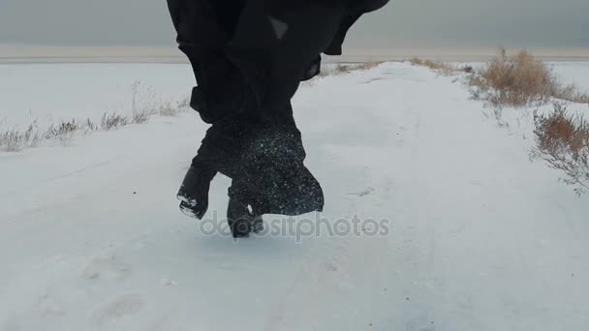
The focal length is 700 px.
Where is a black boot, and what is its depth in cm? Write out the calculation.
Location: (196, 191)
Edge pixels: (190, 216), (201, 165)
Span in the image = sqrt((201 - 190)^2 + (216 - 165)^2) = 52 px
Real span ≈ 24.0 cm
Depth = focal length * real span / span in the image = 700 * 24.0 / 52 = 323.1 cm
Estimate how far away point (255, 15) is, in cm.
290.6
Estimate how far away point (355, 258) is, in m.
3.350
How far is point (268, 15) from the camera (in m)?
2.887
